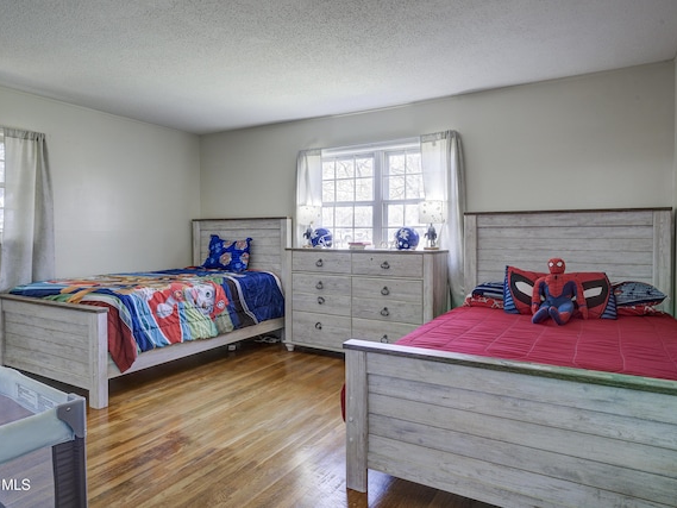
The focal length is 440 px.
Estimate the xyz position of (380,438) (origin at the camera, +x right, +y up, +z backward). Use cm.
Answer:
(17, -75, -180)

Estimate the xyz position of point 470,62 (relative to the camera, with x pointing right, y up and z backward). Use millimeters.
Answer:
(906, 1313, -3003)

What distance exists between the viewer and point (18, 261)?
3.63 metres

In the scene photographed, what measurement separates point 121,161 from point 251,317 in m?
2.11

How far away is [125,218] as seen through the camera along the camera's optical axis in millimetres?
4556

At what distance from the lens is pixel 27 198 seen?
3676mm

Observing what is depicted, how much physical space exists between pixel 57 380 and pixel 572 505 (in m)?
3.13

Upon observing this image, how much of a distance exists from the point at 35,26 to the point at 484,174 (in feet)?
10.5

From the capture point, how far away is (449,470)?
1.65 metres

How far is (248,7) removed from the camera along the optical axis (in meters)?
2.30

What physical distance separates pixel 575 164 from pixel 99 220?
4235 millimetres

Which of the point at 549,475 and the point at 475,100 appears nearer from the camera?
the point at 549,475

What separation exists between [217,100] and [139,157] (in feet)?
4.32

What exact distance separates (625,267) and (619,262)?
0.05 meters

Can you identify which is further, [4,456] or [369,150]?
[369,150]

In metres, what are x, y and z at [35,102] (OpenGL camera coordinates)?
(-2.57, 1.28, -3.81)

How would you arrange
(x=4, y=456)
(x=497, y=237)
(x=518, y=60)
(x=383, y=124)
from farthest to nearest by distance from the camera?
1. (x=383, y=124)
2. (x=497, y=237)
3. (x=518, y=60)
4. (x=4, y=456)

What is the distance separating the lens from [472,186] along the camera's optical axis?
3.70 meters

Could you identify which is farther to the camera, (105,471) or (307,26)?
(307,26)

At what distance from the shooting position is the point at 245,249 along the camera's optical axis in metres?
4.76

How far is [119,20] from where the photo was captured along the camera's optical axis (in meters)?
2.44

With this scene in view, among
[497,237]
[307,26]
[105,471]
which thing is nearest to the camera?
[105,471]

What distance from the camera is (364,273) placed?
376 centimetres
